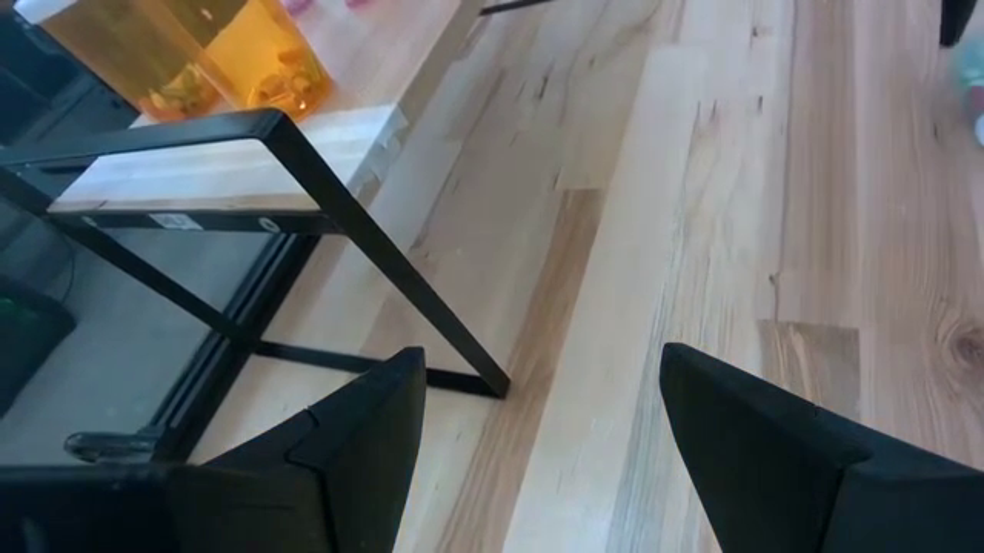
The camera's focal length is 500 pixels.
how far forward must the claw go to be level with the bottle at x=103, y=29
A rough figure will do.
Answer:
13cm.
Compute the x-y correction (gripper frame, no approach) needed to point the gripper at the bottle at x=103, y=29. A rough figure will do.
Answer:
17cm left, 8cm up.
